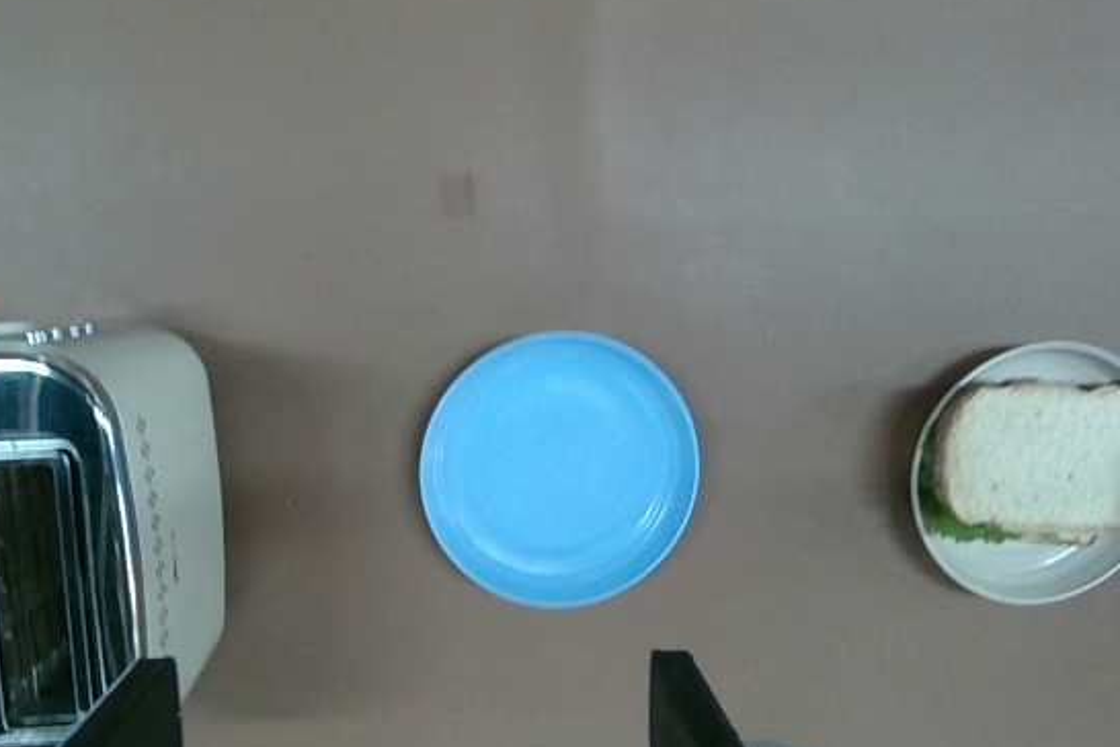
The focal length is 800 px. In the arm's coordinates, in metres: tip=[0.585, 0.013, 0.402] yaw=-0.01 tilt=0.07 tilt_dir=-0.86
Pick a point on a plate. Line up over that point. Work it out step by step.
Plate: at (561, 454)
Where the gripper would land: (430, 380)
Error right in the picture ≈ 0.093 m
Error up in the picture ≈ -0.055 m
Picture right, in the arm's axes = (cos(yaw), sin(yaw)) = (cos(-0.01), sin(-0.01)) = (1.000, -0.010)
Picture up, in the arm's axes = (-sin(yaw), cos(yaw)) = (0.010, 1.000)
Move = error right * picture right + error up * picture up = 0.093 * (1.000, -0.010) + (-0.055) * (0.010, 1.000) = (0.092, -0.056) m
New position = tip + move = (0.585, 0.013) + (0.092, -0.056) = (0.677, -0.043) m
Distance to move = sqrt(0.092^2 + (-0.056)^2) = 0.108 m
Lined up already (within 0.02 m)? 0.108 >= 0.02, so no
